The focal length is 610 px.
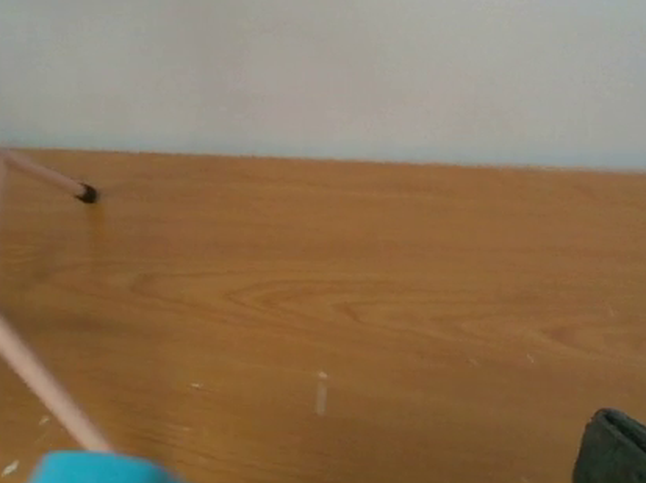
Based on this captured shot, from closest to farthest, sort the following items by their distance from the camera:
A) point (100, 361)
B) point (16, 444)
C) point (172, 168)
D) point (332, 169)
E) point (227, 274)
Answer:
point (16, 444), point (100, 361), point (227, 274), point (332, 169), point (172, 168)

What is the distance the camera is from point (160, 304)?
0.51 meters

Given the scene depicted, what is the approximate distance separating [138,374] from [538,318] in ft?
0.95

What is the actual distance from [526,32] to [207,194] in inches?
12.94

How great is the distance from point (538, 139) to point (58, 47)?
0.51 m

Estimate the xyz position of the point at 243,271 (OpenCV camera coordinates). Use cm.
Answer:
(-6.9, 2.5, 52.1)

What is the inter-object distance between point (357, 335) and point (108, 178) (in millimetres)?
375

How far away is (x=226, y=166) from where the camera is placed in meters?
0.65

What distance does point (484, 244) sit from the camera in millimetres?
500

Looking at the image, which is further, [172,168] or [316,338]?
[172,168]

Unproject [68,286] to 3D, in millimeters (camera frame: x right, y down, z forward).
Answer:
(-232, 41, 542)

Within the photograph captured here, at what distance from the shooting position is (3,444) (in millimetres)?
423

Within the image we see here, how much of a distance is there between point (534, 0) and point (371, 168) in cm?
20.7

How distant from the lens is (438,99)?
1.826ft

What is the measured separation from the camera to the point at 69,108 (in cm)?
71.2

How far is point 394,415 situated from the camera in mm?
396

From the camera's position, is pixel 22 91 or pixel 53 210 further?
pixel 22 91

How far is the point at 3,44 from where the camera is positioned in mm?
675

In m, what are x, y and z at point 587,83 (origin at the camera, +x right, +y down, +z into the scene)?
(0.214, -0.129, 0.506)

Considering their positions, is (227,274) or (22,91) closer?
(227,274)

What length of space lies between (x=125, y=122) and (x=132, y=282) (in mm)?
248

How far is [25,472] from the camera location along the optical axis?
1.322ft

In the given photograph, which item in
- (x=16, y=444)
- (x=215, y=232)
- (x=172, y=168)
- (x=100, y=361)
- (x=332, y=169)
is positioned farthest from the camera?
(x=172, y=168)
